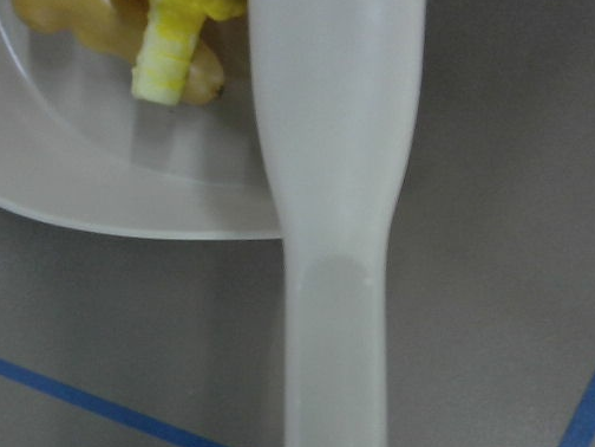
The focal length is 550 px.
How far would I have to move to get from pixel (165, 317) to pixel (202, 332) in a straight line in mm? A rough figure will do. ~19 mm
Find the real distance, not the image one, between pixel (181, 67) and pixel (514, 323). Give it in mm. A rough figure will do. Straight line: 153 mm.
From the camera, how far is pixel (202, 332) in mm? A rough figure will do. Roughly 244 mm.
quick check: pixel (181, 67) or pixel (165, 317) closer to cam? pixel (181, 67)
Say how far pixel (183, 357) is from pixel (203, 31). Give it in mm. A rough figure will do. About 143 mm, straight-line.
